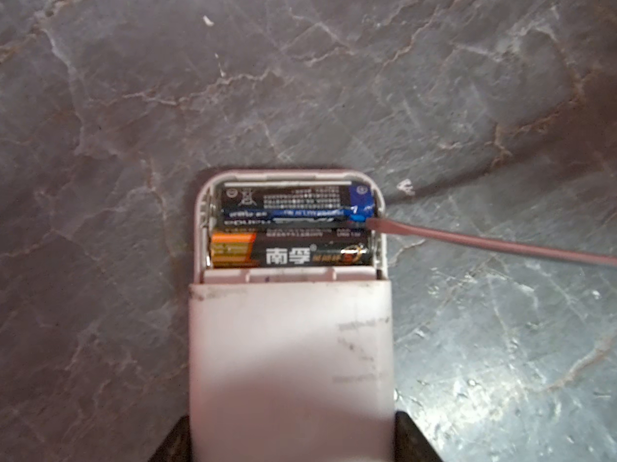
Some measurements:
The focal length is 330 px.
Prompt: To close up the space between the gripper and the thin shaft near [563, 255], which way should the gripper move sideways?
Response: Right.

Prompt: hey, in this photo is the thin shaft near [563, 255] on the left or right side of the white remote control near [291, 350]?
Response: Right.

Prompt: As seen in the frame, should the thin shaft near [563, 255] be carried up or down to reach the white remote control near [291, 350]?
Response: Down.

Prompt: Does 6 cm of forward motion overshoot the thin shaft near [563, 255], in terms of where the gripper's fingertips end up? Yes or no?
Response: Yes.

